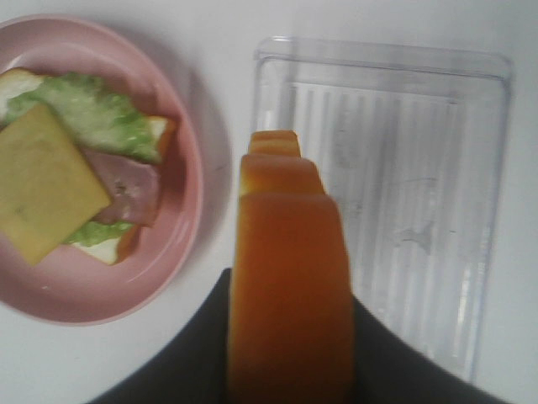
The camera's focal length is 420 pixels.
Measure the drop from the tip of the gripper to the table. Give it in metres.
0.162 m
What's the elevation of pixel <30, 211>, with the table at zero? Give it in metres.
0.035 m
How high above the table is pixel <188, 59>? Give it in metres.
0.000 m
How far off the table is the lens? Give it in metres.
0.278 m
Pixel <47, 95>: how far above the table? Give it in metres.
0.025 m
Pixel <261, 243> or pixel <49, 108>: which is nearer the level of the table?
pixel <49, 108>
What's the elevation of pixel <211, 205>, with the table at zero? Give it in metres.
0.000 m
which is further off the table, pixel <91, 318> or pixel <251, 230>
pixel <251, 230>
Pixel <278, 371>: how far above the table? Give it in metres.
0.214 m
